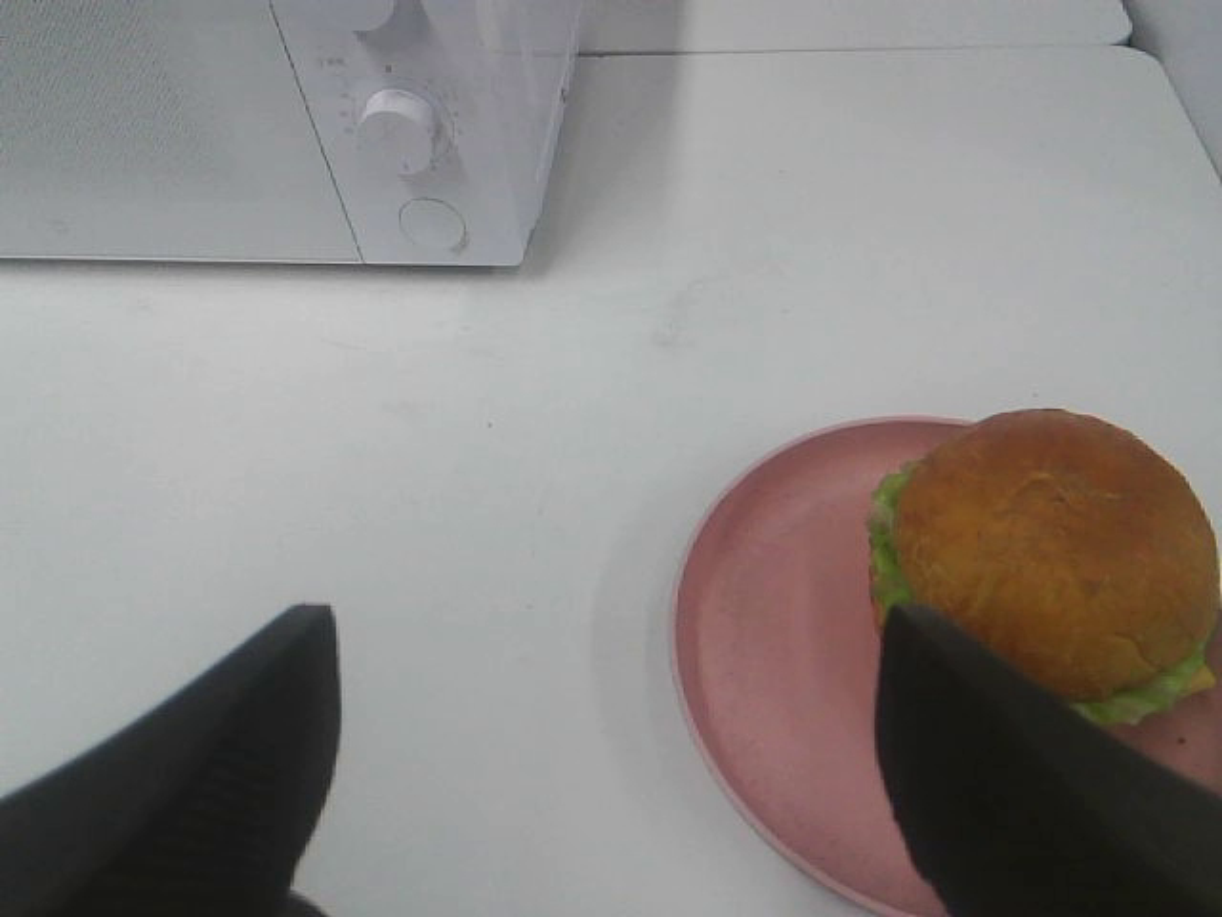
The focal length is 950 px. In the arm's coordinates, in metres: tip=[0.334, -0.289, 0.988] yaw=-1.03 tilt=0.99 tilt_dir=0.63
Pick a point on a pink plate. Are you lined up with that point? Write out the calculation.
Pink plate: pixel (764, 650)
Going straight down, the gripper lands: below the image
Gap right in the image ≈ 0.033 m
Gap up in the image ≈ 0.104 m
Image right, in the arm's axes = (cos(yaw), sin(yaw)) = (cos(-1.03), sin(-1.03)) = (0.515, -0.857)
Image up, in the arm's axes = (-sin(yaw), cos(yaw)) = (0.857, 0.515)
Move = gap right · image right + gap up · image up = 0.033 · (0.515, -0.857) + 0.104 · (0.857, 0.515) = (0.106, 0.025) m
New position = tip + move = (0.334, -0.289) + (0.106, 0.025) = (0.440, -0.264) m
Distance to move = √(0.106² + 0.025²) = 0.109 m
Lined up (within 0.02 m)? 0.109 ≥ 0.02, so no
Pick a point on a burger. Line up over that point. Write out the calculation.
Burger: pixel (1051, 545)
Going straight down, the gripper lands: below the image
Gap right in the image ≈ 0.116 m
Gap up in the image ≈ 0.092 m
Image right, in the arm's axes = (cos(yaw), sin(yaw)) = (cos(-1.03), sin(-1.03)) = (0.515, -0.857)
Image up, in the arm's axes = (-sin(yaw), cos(yaw)) = (0.857, 0.515)
Move = gap right · image right + gap up · image up = 0.116 · (0.515, -0.857) + 0.092 · (0.857, 0.515) = (0.139, -0.052) m
New position = tip + move = (0.334, -0.289) + (0.139, -0.052) = (0.473, -0.341) m
Distance to move = √(0.139² + (-0.052)²) = 0.148 m
Lined up before moving (within 0.02 m)? 0.148 ≥ 0.02, so no
